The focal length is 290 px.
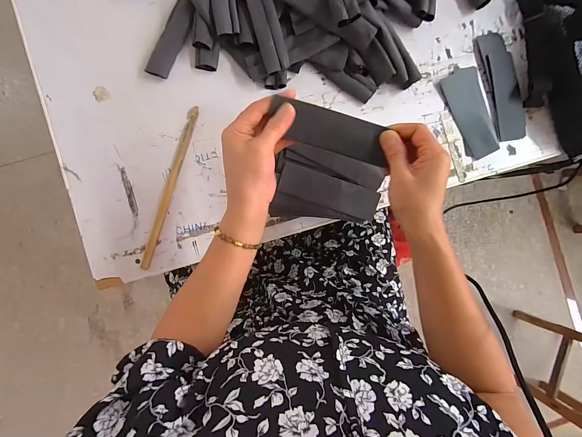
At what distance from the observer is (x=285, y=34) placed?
1.519ft

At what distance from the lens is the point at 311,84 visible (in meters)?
0.490

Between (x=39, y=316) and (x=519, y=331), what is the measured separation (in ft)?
6.930

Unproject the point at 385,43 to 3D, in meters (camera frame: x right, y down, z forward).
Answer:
(0.145, -0.267, 0.448)

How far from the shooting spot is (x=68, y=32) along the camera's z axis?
1.535ft

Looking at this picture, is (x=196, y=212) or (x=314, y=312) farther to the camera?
(x=196, y=212)

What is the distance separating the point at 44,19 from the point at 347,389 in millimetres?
668

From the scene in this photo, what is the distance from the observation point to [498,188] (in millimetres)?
1343

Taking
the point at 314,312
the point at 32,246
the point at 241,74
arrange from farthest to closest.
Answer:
the point at 32,246 > the point at 241,74 > the point at 314,312

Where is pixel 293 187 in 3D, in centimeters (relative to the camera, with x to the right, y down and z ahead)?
(0.4, -4.6, 44.4)

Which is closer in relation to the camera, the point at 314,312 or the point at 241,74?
the point at 314,312

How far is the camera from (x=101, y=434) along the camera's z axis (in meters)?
0.231

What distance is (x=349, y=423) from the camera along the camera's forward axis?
0.215m

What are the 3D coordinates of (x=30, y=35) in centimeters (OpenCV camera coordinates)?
(-40.7, -28.6, 45.9)

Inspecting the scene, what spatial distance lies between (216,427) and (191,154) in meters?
0.381

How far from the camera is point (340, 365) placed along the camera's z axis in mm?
259

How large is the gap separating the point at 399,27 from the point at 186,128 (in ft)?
1.299

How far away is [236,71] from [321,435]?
493 mm

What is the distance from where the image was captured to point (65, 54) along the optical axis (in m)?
0.468

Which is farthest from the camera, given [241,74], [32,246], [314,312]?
[32,246]

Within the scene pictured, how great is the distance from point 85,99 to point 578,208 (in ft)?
6.094

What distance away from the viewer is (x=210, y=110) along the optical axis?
47.6cm

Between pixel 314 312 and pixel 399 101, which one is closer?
pixel 314 312
